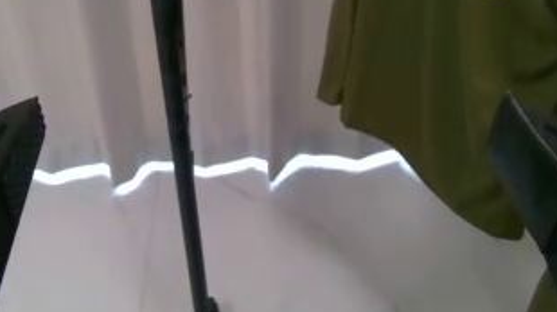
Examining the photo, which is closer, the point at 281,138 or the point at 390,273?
the point at 390,273

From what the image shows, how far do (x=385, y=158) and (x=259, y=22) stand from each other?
50.8 cm

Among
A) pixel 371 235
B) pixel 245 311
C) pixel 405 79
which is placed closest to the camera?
pixel 405 79

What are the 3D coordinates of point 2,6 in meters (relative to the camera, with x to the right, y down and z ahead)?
(-0.625, -0.341, 1.257)

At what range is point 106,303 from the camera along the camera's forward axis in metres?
1.21

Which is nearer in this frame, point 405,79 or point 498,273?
point 405,79

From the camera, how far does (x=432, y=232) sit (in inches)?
55.26

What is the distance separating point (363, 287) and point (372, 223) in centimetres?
20.3

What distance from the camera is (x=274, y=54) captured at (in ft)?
4.59

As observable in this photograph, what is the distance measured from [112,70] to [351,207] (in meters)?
0.67

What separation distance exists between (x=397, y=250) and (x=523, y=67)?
2.573ft

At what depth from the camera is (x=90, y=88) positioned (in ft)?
4.54

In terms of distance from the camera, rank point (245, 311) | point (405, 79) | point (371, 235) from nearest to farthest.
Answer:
point (405, 79) < point (245, 311) < point (371, 235)

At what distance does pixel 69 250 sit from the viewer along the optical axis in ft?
4.34

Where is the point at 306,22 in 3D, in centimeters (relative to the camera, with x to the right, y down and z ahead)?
(6.3, -31.5, 137.7)

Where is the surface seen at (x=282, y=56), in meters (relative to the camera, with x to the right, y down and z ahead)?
(0.008, -0.240, 1.410)

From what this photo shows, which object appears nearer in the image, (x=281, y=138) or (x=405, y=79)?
(x=405, y=79)

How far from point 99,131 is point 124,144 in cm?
7.4

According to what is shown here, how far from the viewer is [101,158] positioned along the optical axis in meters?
1.52

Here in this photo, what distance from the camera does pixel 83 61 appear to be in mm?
1346

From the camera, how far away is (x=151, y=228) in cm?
139.0

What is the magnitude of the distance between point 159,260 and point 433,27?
2.815 feet

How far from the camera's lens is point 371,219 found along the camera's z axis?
1.43 metres
